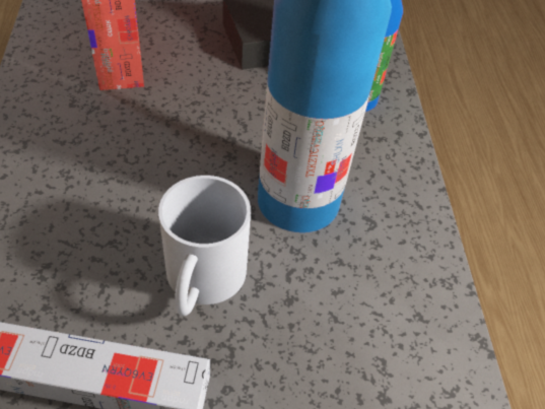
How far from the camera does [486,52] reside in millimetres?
2083

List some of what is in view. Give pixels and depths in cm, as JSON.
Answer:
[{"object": "mug", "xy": [204, 222], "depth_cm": 57.1}, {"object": "box", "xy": [84, 370], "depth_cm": 45.8}]

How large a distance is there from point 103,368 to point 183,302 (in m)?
0.083

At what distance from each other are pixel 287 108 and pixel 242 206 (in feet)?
0.311

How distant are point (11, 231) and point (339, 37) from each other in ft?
1.230

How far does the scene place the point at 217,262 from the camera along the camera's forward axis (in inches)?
19.50

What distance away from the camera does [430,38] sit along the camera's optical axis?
2.115 meters

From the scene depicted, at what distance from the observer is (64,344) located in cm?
47.1

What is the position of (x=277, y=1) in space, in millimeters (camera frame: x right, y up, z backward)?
(3, 150, -448)

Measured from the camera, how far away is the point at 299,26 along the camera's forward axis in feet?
1.420

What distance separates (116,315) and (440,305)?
30.5 cm

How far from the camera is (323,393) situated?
0.500 m

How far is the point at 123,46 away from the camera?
0.684 metres

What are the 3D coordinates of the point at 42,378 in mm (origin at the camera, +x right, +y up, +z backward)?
(-183, -138, -452)

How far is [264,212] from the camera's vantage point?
614 millimetres
